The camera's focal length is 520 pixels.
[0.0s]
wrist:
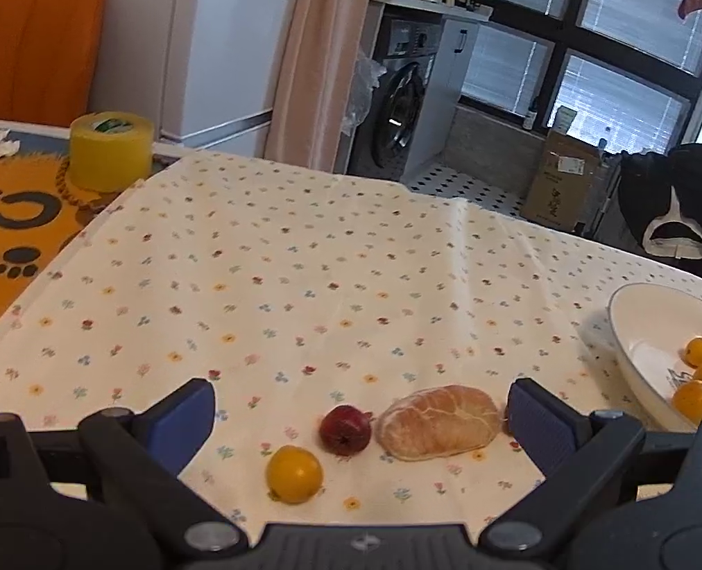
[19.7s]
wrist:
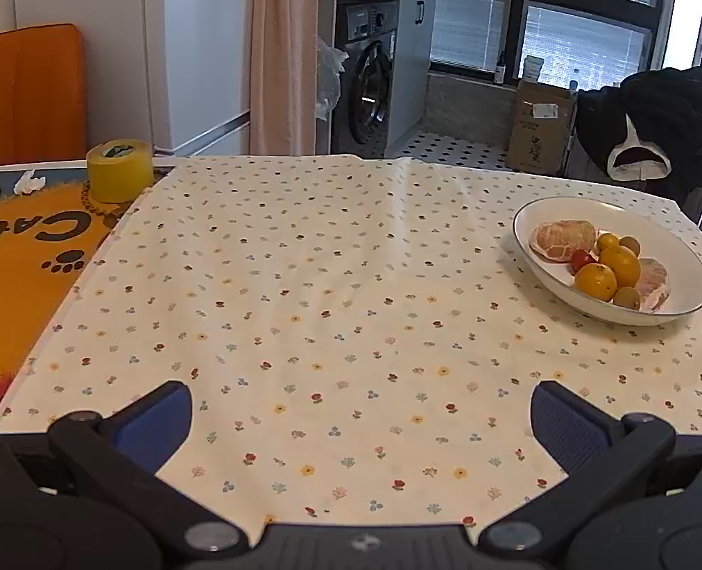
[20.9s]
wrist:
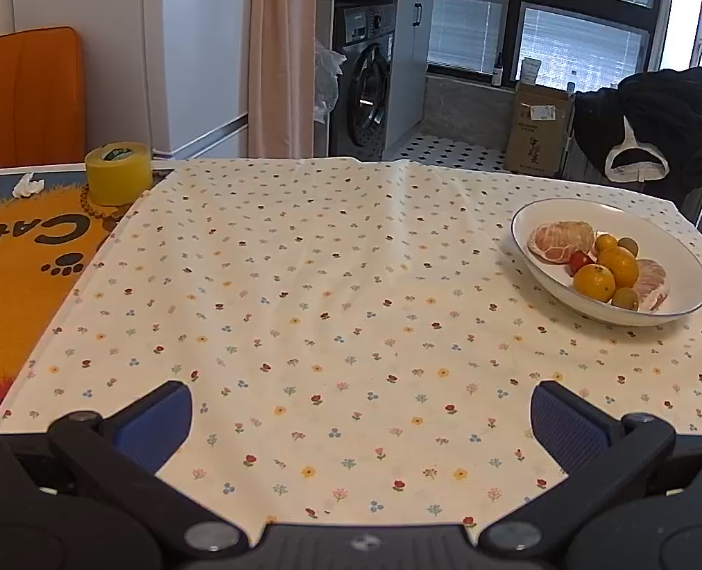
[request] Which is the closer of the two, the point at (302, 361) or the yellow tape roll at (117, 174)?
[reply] the point at (302, 361)
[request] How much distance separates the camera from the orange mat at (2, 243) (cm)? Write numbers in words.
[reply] forty-seven centimetres
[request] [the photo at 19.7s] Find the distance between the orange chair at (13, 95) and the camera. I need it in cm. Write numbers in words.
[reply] ninety-four centimetres
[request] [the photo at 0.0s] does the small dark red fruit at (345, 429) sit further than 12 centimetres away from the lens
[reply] yep
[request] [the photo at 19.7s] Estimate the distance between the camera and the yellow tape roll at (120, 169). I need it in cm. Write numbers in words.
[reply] fifty-three centimetres
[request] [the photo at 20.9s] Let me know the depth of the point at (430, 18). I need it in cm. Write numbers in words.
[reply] two hundred fifty-six centimetres
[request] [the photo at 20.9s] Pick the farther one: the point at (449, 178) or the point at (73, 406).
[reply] the point at (449, 178)
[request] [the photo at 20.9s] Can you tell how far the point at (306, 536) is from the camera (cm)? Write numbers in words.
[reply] six centimetres
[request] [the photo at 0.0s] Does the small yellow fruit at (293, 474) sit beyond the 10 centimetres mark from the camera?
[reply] yep
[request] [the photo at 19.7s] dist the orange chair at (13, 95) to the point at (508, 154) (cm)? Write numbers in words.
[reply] two hundred thirty-one centimetres
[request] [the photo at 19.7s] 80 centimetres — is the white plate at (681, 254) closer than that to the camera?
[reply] yep
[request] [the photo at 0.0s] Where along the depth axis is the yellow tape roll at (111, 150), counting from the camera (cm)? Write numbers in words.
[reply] forty centimetres
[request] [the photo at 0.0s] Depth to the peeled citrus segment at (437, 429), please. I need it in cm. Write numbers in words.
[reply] twenty-six centimetres
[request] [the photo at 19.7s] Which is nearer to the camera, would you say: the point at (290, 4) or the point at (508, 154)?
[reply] the point at (290, 4)
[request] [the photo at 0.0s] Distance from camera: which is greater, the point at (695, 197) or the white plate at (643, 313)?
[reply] the point at (695, 197)
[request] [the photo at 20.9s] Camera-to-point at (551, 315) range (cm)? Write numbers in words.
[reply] forty-two centimetres
